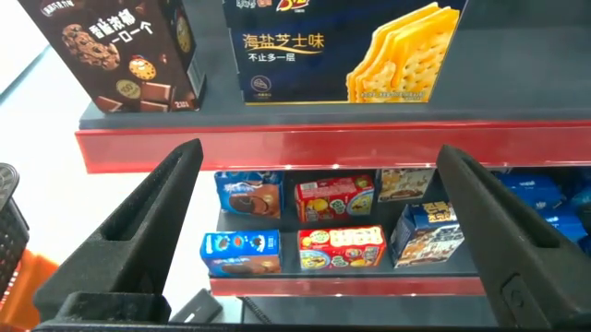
what depth is the point at (483, 248) at
In centimetres, please.
Close to 10 cm.
what depth is the point at (476, 250) at
In centimetres, please.
Close to 10 cm.
what depth is the point at (381, 41) at
In centimetres, please.
Close to 22 cm.
what depth is the point at (493, 241) at
In centimetres, please.
Close to 9 cm.
what depth is the point at (285, 149) at
In centimetres, please.
Close to 26 cm.
what depth is the point at (264, 278) at
In centimetres, please.
Close to 51 cm.
If I'm looking through this camera, how far away is the point at (441, 48), in centimetres?
Looks like 22 cm.
